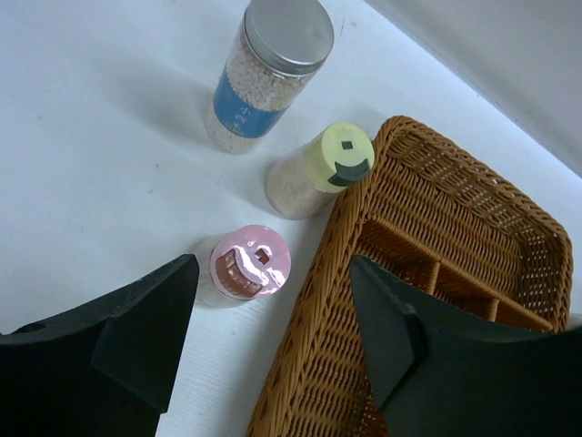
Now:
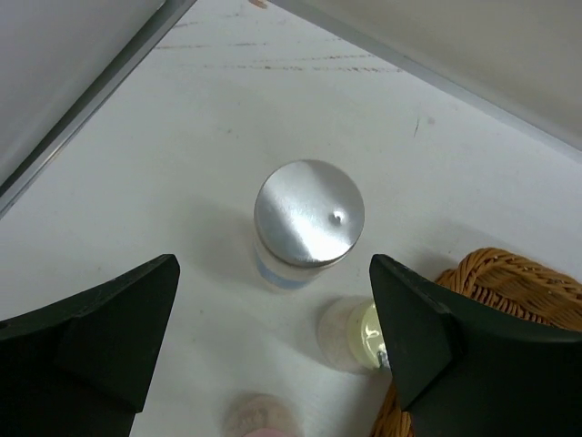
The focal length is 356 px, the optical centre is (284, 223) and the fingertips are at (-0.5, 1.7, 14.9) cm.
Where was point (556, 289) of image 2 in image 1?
[445, 150]
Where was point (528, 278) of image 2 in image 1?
[427, 141]
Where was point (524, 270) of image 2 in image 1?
[424, 134]
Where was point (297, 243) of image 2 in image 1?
[286, 47]
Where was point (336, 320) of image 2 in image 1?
[283, 172]
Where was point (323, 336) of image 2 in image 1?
[271, 187]
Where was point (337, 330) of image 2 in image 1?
[286, 177]
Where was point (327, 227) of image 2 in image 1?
[311, 38]
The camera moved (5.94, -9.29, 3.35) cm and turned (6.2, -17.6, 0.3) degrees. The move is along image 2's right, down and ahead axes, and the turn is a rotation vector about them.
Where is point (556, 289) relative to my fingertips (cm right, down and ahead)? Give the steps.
Same point in image 1: (445, 150)
Lens distortion: small
Without the rotation = (445, 150) rotated by (-6.2, 17.6, -0.3) degrees = (598, 177)
Disparity in y = 177 − 289 = -112 px
Pixels from centre = 177 − 223 = -46 px
Depth = (focal length × move down − pixels from centre × move ahead) ÷ disparity = (356 × (-9.29) − (-46) × 3.35) ÷ (-112) = (-3307.24 − (-154.1)) ÷ (-112) = -3153.14 ÷ (-112) = 28.2 cm
Right of the camera ≈ 21.9 cm
Down from the camera ≈ 5.3 cm
From the fingertips = (right, down, depth) − fingertips = (21.9, 5.3, 28.2) − (-0.5, 1.7, 14.9) = (22.4, 3.6, 13.3) cm
Between the fingers? no
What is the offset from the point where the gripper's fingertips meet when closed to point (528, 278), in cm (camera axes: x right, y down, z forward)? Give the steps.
Same point in image 1: (427, 141)
Lens distortion: small
Without the rotation = (427, 141) rotated by (-6.2, 17.6, -0.3) degrees = (572, 168)
Disparity in y = 168 − 278 = -110 px
Pixels from centre = 168 − 223 = -55 px
Depth = (focal length × move down − pixels from centre × move ahead) ÷ disparity = (356 × (-9.29) − (-55) × 3.35) ÷ (-110) = (-3307.24 − (-184.25)) ÷ (-110) = -3122.99 ÷ (-110) = 28.4 cm
Right of the camera ≈ 19.8 cm
Down from the camera ≈ 4.4 cm
From the fingertips = (right, down, depth) − fingertips = (19.8, 4.4, 28.4) − (-0.5, 1.7, 14.9) = (20.3, 2.7, 13.5) cm
Between the fingers? no
